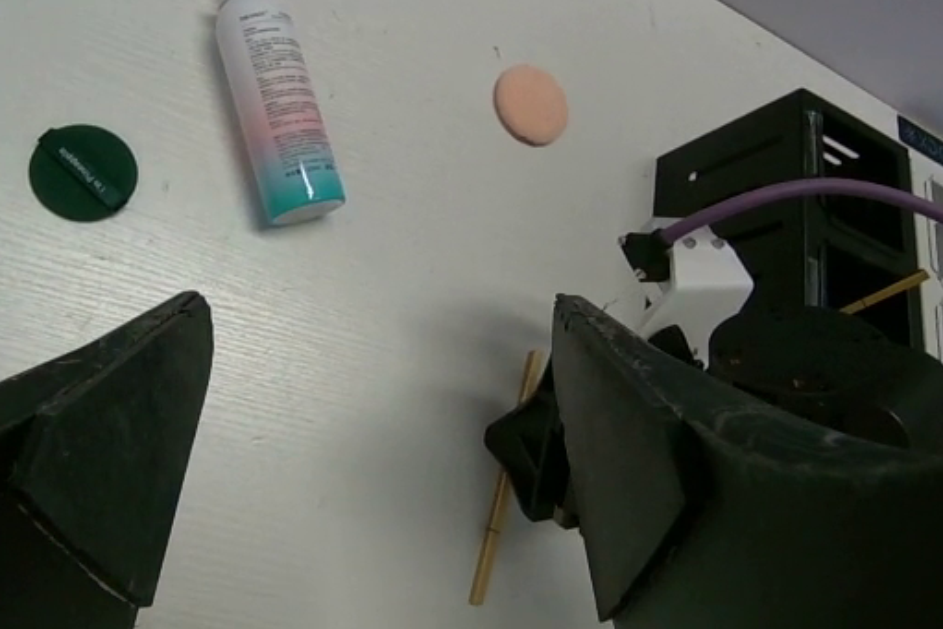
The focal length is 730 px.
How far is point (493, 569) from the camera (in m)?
0.418
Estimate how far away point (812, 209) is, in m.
0.430
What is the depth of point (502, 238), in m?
0.485
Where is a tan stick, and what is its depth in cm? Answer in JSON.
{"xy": [890, 292], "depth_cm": 45.1}
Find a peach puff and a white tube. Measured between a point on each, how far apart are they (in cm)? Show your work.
Peach puff: at (532, 104), depth: about 51.9 cm
White tube: at (277, 96), depth: about 39.2 cm
Offset in the image plane: about 16.1 cm
Depth offset = 51.9 - 39.2 = 12.7 cm
Distance = sqrt(offset in the image plane^2 + depth offset^2) = sqrt(16.1^2 + 12.7^2) = 20.5 cm
